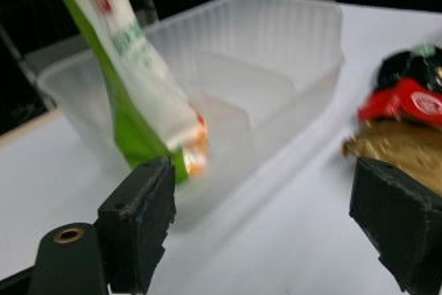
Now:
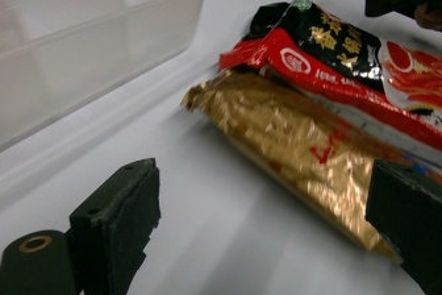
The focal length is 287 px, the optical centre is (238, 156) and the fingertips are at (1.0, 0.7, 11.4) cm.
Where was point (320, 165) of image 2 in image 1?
out of view
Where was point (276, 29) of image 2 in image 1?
[404, 79]
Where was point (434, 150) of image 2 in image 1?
out of view
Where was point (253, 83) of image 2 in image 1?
[392, 129]
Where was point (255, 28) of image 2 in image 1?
[383, 80]
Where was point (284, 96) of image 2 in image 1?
[423, 136]
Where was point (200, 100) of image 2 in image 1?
[354, 149]
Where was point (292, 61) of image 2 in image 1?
[425, 104]
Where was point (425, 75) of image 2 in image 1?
out of view
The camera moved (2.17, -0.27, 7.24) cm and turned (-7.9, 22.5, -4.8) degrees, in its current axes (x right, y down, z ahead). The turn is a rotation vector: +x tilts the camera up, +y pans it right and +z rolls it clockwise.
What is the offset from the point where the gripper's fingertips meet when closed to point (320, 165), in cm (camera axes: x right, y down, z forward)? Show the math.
Match in image 1: out of view, so can't triangulate
Depth by eye ≈ 15.5 cm
Right of the camera = (x − centre x) × depth ÷ focal length = (320 − 238) × 15.5 ÷ 287 = 4.4 cm
Down from the camera = (y − centre y) × depth ÷ focal length = (165 − 156) × 15.5 ÷ 287 = 0.5 cm
Offset = (right, down, depth) − fingertips = (4.4, 0.5, 15.5) − (1.0, 0.7, 11.4) = (3.4, -0.2, 4.1) cm
If I closed now, would that point be between the fingertips? no
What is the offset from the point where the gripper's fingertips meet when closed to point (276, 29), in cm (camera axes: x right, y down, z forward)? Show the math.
Match in image 1: (404, 79)
Lens distortion: small
With the camera's turn undone = (404, 79) rotated by (7.9, -22.5, 4.8) degrees = (286, 57)
Parallax in y = 57 − 29 = 28 px
Pixels from centre = 57 − 156 = -99 px
Depth = (focal length × move down − pixels from centre × move ahead) ÷ parallax = (287 × (-0.27) − (-99) × 7.24) ÷ 28 = (-77.49 − (-716.76)) ÷ 28 = 639.27 ÷ 28 = 22.8 cm
Right of the camera = (x − centre x) × depth ÷ focal length = (276 − 238) × 22.8 ÷ 287 = 3.0 cm
Down from the camera = (y − centre y) × depth ÷ focal length = (29 − 156) × 22.8 ÷ 287 = -10.1 cm
Offset = (right, down, depth) − fingertips = (3.0, -10.1, 22.8) − (1.0, 0.7, 11.4) = (2.0, -10.8, 11.4) cm
If I closed now, would that point be between the fingertips? no
